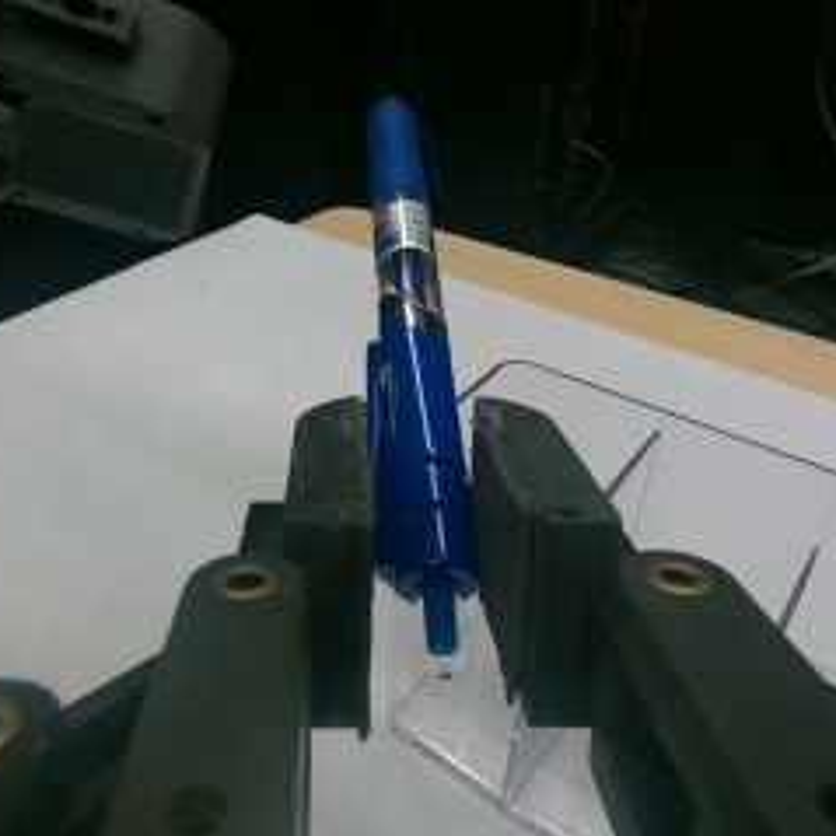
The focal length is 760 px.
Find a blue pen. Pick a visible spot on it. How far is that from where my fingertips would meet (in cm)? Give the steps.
Where the fingertips would meet: at (412, 463), depth ~ 11.2 cm
Blue pen: at (421, 494), depth ~ 8.9 cm
Ahead = object depth - fingertip depth = 8.9 - 11.2 = -2.3 cm
Right of the fingertips ~ -0.1 cm
Down from the fingertips ~ 0.2 cm
Distance = sqrt(ahead**2 + right**2 + down**2) = sqrt((-2.3)**2 + (-0.1)**2 + 0.2**2) = 2.3 cm
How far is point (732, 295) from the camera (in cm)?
156.1
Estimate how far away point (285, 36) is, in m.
1.334
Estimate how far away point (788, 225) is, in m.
1.650
